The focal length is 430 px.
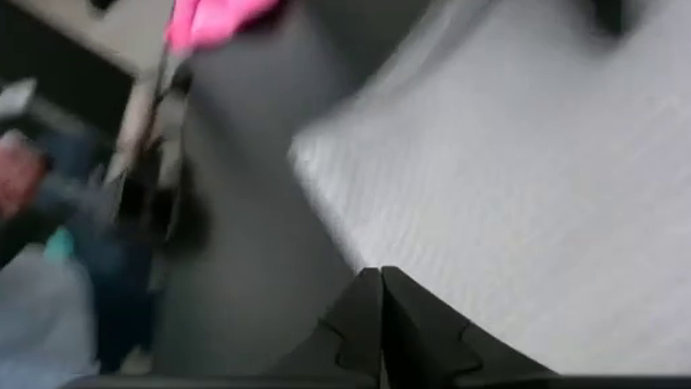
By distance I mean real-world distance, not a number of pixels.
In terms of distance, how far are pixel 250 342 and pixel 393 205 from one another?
11.1cm

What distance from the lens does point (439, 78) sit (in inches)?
8.97

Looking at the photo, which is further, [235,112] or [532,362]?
[235,112]

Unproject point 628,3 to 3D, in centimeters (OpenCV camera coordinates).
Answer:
(11.6, -7.8, 18.2)

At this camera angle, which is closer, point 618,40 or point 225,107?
point 618,40

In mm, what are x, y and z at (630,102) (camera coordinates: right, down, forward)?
(109, -35, 168)

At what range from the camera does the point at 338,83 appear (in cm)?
27.3

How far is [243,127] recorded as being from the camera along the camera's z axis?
31.5cm

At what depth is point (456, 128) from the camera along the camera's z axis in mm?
209

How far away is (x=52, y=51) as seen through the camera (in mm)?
2112

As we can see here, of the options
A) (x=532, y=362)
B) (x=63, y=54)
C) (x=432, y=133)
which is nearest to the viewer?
(x=532, y=362)

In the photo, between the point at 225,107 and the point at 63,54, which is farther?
the point at 63,54

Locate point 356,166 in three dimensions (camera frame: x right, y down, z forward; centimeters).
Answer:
(0.6, -1.5, 23.9)

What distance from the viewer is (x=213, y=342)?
0.832ft

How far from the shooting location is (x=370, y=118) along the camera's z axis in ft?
0.804

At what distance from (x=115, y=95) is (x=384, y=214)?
2516mm

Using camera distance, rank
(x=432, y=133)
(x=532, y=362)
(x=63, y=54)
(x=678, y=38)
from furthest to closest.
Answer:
(x=63, y=54)
(x=432, y=133)
(x=678, y=38)
(x=532, y=362)

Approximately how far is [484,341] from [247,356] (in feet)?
0.644

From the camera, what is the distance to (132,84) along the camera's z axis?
2448mm

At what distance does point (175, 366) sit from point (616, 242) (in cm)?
24.9

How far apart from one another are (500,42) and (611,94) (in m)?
0.061

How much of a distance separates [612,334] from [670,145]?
0.070 meters

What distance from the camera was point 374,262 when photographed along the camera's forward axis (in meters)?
0.208
